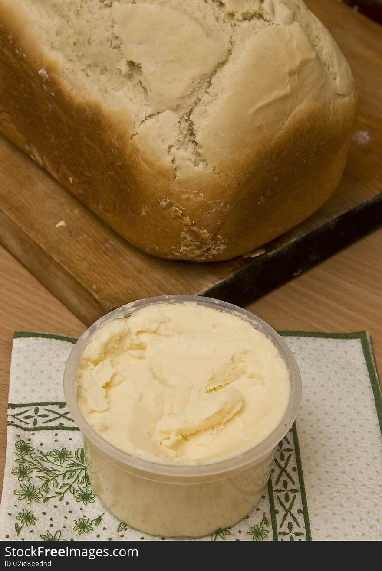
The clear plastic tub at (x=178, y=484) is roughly 100 mm across.
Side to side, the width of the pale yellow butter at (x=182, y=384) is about 89 mm.
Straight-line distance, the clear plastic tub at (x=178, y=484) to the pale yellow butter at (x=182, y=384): 44 mm.
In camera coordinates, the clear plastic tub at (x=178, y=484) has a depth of 426 mm.
